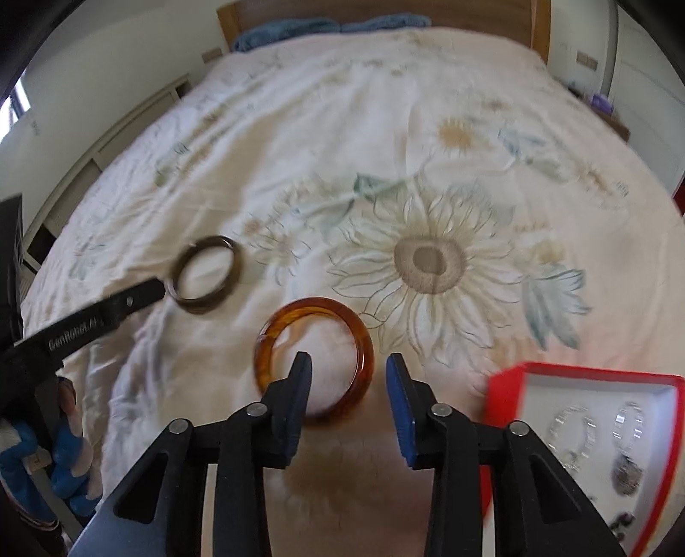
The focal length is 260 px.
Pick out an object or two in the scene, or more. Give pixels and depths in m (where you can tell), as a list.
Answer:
- red tray (505, 385): 0.103 m
- amber bangle (314, 355)

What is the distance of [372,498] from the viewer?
11.4 cm

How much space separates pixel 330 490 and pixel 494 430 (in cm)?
10.1

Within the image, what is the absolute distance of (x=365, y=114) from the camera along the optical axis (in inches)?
12.01

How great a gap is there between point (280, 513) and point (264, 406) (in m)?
0.102

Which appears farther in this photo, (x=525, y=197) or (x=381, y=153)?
(x=381, y=153)

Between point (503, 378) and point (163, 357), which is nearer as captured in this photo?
point (503, 378)

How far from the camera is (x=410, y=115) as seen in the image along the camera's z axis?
0.292 meters

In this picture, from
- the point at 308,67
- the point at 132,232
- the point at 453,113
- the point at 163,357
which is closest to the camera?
the point at 163,357

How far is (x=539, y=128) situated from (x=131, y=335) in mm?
590

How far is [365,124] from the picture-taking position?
0.289 meters

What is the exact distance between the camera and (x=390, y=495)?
0.371 feet

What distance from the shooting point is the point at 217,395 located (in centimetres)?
15.8

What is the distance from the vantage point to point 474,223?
18.2 cm

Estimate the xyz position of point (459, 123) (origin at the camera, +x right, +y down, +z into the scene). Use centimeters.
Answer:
(14.5, -22.1, 27.3)

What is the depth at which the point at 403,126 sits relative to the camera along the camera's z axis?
276mm

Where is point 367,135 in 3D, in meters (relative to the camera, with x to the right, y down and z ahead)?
(0.022, -0.186, 0.273)

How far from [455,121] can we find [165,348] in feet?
1.361
